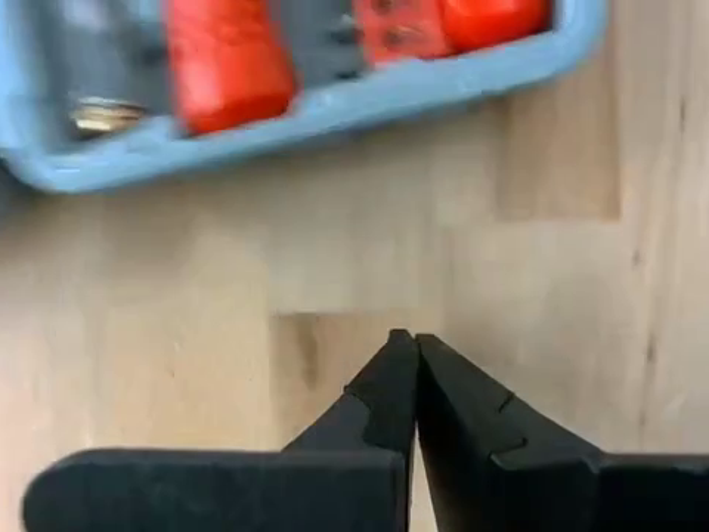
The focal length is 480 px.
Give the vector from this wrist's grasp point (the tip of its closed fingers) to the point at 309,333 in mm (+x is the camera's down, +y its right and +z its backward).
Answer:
(-3, -24, -13)

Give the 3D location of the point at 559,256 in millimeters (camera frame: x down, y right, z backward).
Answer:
(-2, 51, -117)

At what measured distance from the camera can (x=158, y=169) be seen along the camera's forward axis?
3.99 inches

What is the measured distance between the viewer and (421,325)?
4.72 inches

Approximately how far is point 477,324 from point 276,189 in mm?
61

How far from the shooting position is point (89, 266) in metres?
0.13

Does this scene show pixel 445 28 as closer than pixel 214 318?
Yes

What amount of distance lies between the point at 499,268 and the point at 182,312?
3.21 inches

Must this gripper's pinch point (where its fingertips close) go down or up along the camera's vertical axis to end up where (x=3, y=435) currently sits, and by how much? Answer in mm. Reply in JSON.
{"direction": "down", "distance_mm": 25}

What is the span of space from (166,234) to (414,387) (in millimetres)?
79

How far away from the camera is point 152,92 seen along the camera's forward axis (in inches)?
4.29

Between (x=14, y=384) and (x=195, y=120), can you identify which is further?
(x=14, y=384)

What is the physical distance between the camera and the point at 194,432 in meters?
0.12

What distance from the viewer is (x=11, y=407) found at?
0.13m

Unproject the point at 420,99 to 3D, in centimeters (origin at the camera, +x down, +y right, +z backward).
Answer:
(-3.3, 1.3, -9.6)

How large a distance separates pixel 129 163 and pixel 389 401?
73mm

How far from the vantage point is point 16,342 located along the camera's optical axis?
0.13m

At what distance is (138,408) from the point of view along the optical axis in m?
0.13

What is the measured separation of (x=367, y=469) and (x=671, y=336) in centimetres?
11.2

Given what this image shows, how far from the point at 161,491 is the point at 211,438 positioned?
0.310 feet

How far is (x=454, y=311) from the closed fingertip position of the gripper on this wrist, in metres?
0.02

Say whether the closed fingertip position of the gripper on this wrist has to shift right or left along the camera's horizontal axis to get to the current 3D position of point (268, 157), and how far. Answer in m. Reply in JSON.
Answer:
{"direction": "left", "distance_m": 0.035}

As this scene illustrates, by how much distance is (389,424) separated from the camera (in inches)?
2.54

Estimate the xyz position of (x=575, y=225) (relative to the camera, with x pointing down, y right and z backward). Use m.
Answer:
(-0.010, 0.055, -0.117)
